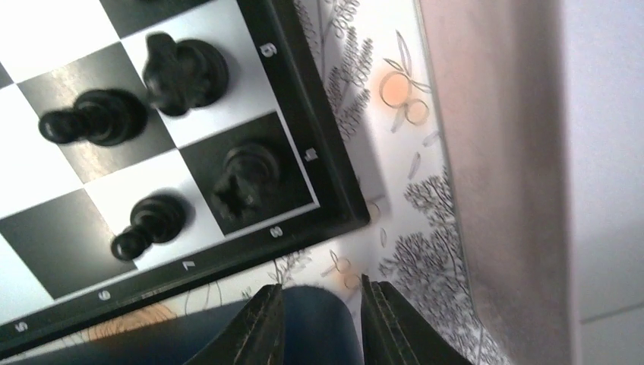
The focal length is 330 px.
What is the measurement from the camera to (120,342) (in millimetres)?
128

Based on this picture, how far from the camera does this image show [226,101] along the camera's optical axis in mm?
93

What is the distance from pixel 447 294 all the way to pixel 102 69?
14.8 cm

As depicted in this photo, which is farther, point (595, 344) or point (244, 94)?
point (595, 344)

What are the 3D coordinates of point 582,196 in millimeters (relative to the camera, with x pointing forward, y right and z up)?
(129, 104, -4)

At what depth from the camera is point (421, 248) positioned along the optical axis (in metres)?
0.13

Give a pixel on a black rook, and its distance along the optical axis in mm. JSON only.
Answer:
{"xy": [244, 179], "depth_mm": 101}

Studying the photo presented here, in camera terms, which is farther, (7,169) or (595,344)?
(595,344)

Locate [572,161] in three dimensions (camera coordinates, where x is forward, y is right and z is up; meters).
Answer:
(0.124, 0.096, 0.009)

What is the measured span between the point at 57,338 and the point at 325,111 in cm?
12.3

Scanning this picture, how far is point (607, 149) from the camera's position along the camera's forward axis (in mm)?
125

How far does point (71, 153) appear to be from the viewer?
0.10 metres

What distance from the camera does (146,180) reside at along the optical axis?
0.10 metres

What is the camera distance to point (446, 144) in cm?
11.8

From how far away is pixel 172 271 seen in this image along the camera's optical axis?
0.11 m

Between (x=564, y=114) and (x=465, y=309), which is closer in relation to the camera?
(x=564, y=114)

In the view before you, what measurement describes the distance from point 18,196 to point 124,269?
37 mm

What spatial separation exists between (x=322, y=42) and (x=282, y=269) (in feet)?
0.28
